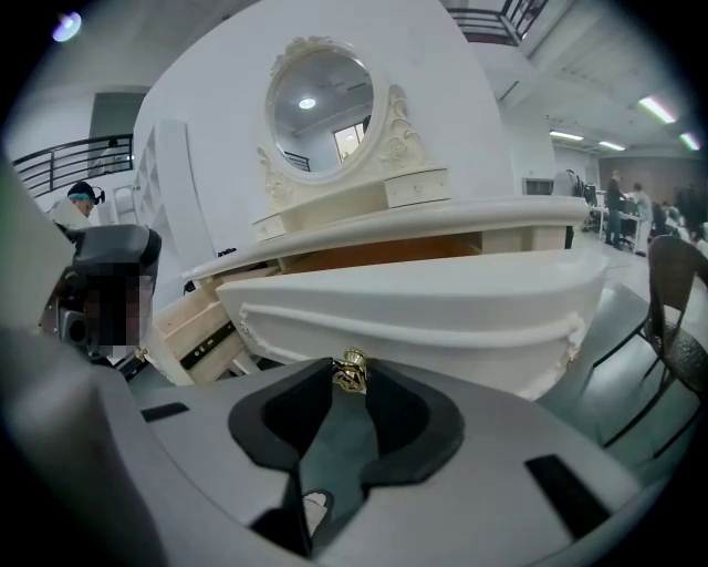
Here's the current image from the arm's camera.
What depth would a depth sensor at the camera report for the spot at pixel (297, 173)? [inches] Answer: 22.9
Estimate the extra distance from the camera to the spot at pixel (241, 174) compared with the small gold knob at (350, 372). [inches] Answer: 22.9
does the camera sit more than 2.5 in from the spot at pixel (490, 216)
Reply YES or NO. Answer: YES.
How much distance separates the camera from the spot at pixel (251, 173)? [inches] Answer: 25.9
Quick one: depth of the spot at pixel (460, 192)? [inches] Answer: 17.8
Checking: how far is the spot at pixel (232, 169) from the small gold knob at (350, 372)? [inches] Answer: 42.7
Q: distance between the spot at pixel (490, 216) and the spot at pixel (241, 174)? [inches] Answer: 39.9
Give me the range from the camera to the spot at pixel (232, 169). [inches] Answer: 27.1
